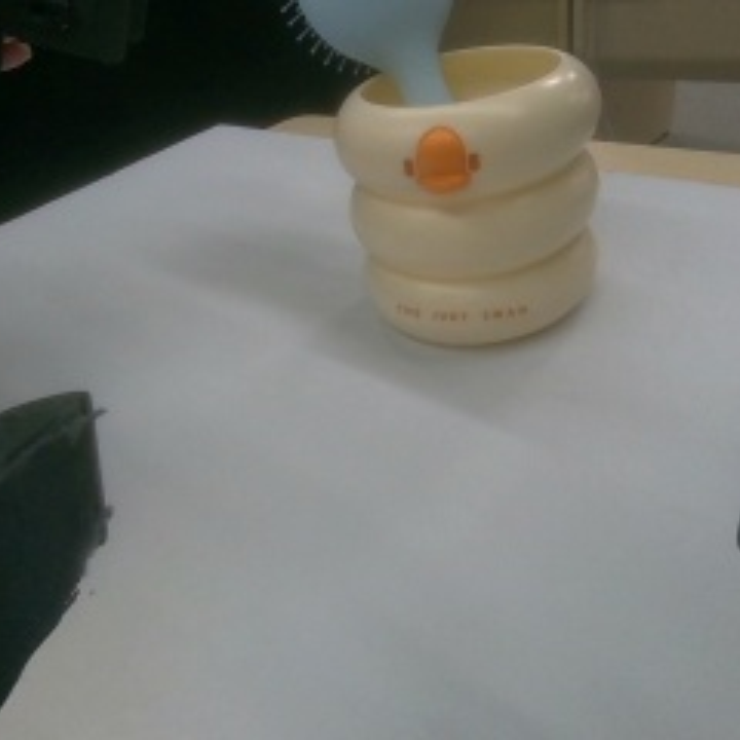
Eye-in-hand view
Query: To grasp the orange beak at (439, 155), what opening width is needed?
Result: 2.0 cm
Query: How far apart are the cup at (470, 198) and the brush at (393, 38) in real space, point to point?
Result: 7.2 cm
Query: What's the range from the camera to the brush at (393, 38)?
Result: 25.3 cm
